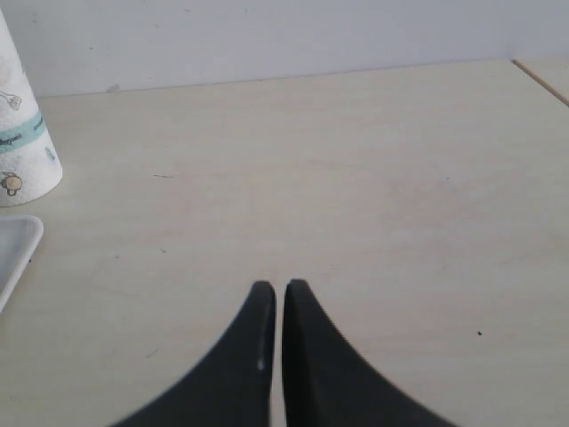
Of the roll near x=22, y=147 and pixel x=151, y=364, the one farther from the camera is the roll near x=22, y=147.
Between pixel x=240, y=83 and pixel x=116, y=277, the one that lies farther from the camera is pixel x=240, y=83.
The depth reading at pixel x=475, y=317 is 0.304 m.
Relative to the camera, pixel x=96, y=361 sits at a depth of 0.297 m.
